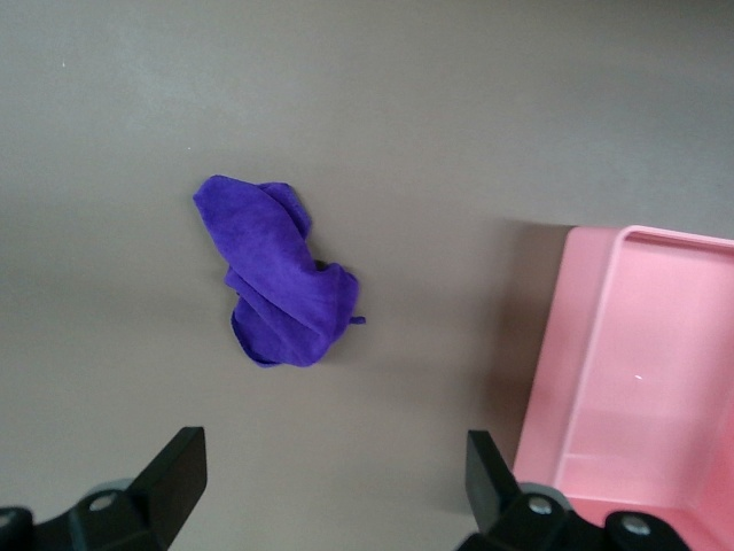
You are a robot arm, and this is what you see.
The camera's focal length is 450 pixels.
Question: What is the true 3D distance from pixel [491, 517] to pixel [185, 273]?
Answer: approximately 39.2 centimeters

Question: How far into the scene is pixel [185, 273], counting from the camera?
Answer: approximately 43.8 centimeters

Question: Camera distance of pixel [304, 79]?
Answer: approximately 40.4 centimeters

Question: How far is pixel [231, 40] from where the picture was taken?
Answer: approximately 39.5 centimeters

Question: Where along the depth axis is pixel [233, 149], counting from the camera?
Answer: approximately 41.5 centimeters

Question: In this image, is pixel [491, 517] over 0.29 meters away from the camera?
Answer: no

